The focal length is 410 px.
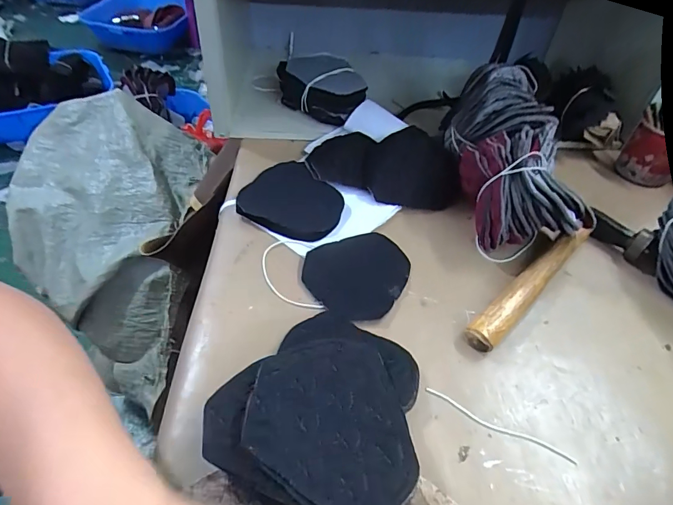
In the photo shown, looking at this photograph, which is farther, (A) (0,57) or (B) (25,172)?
(A) (0,57)

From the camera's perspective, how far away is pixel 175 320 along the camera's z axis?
0.754 metres

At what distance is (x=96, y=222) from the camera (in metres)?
0.765

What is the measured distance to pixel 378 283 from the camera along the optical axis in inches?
14.70

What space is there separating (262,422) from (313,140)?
370mm

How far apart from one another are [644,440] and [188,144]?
0.902m

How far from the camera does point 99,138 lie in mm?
812

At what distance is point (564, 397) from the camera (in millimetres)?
316

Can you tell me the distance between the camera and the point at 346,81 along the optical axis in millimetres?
531

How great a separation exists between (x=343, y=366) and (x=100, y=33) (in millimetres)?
1923

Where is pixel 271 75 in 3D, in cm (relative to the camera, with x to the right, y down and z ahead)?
(-9.5, -25.7, 59.5)

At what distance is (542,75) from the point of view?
58.9 cm

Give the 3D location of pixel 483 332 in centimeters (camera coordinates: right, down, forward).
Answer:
(12.0, 6.6, 33.3)

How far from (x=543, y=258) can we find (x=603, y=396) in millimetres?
126

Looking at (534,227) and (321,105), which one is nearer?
(534,227)

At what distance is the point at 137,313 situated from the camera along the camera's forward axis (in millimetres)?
765

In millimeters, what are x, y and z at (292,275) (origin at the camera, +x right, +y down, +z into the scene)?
(-41, 21, 382)

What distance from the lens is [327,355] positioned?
295 mm

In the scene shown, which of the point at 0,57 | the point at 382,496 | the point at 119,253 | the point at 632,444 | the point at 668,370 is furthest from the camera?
the point at 0,57

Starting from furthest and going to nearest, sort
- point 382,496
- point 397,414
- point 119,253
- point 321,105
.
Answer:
point 119,253 → point 321,105 → point 397,414 → point 382,496

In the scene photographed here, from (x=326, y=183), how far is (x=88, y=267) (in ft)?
1.708

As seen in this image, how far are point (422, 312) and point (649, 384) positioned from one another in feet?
0.607
